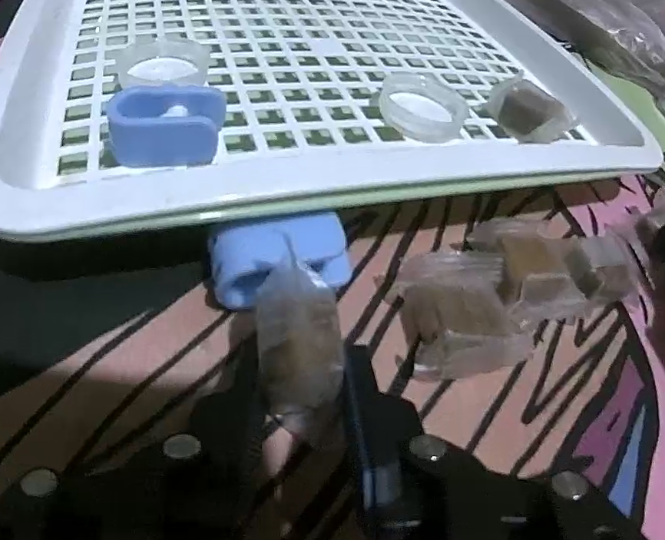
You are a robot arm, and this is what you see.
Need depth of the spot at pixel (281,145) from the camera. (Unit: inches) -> About 6.8 inches.
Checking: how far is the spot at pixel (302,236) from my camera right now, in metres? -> About 0.132 metres.
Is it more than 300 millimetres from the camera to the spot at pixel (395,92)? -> No.
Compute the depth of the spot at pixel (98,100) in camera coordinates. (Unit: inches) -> About 6.7 inches.
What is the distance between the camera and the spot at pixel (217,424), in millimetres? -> About 90 millimetres.
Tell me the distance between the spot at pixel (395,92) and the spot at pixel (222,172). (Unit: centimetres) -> About 11.4 centimetres.
